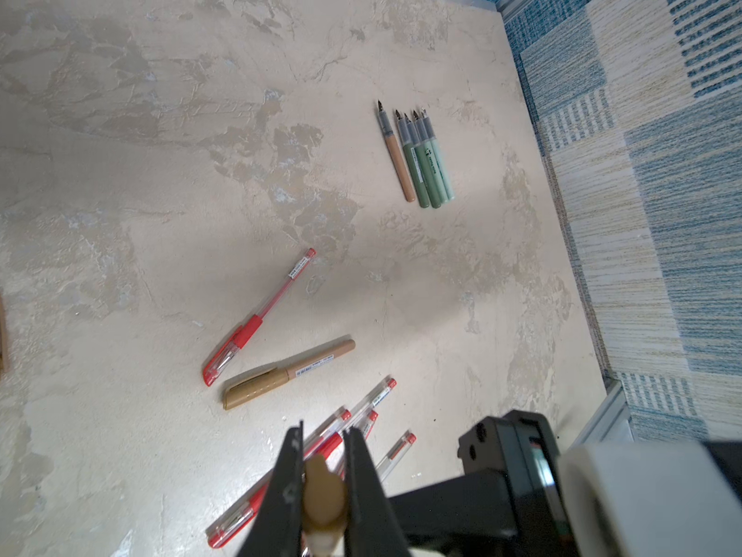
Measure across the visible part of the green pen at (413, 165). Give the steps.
True size ~ 12.0 cm
Opposite edges: (399, 113), (425, 207)
Size in pixels = sqrt((425 - 399)**2 + (207 - 113)**2) = 98 px
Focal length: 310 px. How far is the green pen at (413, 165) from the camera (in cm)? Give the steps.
Distance from the camera = focal length * true size / size in pixels = 310 * 12.0 / 98 = 38.0 cm
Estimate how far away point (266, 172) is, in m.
0.31
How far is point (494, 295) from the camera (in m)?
0.46
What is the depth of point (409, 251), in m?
0.39
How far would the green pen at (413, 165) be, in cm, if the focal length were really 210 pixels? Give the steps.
Distance from the camera = focal length * true size / size in pixels = 210 * 12.0 / 98 = 25.7 cm
